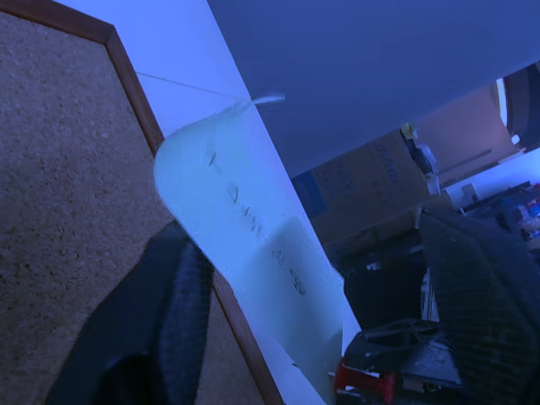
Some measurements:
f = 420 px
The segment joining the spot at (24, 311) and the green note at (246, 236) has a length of 9.2 cm.
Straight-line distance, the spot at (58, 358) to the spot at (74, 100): 12.7 cm.
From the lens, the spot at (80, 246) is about 17.9 cm away.
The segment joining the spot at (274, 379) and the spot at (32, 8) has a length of 26.5 cm.
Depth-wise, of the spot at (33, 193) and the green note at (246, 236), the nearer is the green note at (246, 236).
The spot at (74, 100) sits 21.4 cm from the camera.
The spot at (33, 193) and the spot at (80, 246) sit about 2.9 cm from each other.
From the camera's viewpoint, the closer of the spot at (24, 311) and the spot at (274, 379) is the spot at (24, 311).
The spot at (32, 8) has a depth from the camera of 21.0 cm.
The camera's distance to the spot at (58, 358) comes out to 15.0 cm.
